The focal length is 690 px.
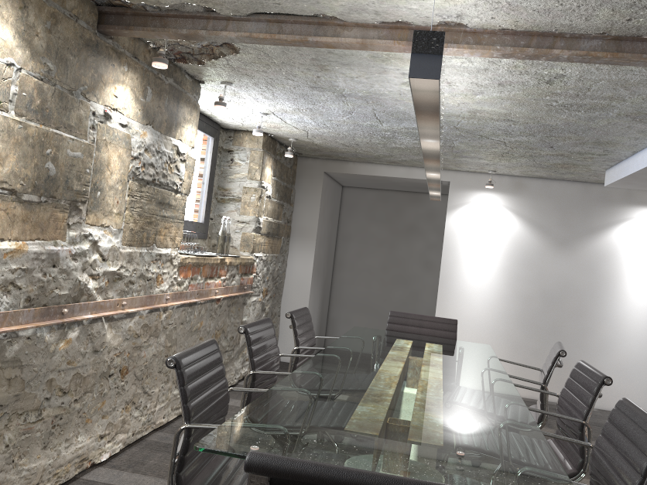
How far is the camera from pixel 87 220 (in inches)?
121

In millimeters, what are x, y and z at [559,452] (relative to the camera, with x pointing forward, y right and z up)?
(3059, 1038, -921)

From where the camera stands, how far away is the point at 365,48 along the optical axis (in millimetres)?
2839

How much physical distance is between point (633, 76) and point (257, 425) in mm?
2363

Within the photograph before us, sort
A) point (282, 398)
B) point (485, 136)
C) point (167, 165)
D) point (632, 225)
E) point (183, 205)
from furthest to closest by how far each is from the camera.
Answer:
point (632, 225)
point (485, 136)
point (183, 205)
point (167, 165)
point (282, 398)

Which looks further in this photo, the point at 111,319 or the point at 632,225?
the point at 632,225

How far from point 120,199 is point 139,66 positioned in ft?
2.22

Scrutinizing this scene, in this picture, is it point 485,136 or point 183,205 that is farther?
point 485,136

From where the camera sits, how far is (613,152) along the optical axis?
5.03 meters

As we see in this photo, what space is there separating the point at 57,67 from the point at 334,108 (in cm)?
219

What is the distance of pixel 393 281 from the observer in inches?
328

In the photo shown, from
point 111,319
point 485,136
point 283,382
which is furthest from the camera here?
point 485,136

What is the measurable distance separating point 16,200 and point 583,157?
14.0 feet

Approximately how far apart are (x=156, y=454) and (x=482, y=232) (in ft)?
13.7

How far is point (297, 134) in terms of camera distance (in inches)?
227

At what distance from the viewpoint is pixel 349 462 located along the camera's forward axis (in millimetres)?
1662

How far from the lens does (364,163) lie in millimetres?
7069

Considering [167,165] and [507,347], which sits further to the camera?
[507,347]

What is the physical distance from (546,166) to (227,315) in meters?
3.05

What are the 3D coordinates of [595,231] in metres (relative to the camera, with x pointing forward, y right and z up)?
(6.67, 2.62, 0.11)

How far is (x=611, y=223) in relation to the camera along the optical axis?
6.65m

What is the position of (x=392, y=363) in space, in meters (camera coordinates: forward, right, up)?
(3.30, 0.33, -0.58)

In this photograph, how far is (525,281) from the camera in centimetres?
677
